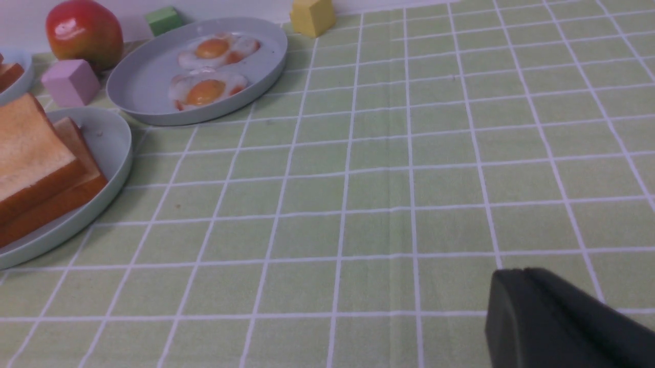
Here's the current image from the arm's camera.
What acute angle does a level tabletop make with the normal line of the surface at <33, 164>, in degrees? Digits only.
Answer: 83
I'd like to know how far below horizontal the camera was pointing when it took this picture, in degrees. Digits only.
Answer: 43
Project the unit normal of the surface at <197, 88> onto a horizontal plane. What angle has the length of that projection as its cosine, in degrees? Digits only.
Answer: 80
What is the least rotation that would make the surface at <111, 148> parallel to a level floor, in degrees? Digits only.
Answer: 11
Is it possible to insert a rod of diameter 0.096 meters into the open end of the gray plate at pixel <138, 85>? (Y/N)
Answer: Y
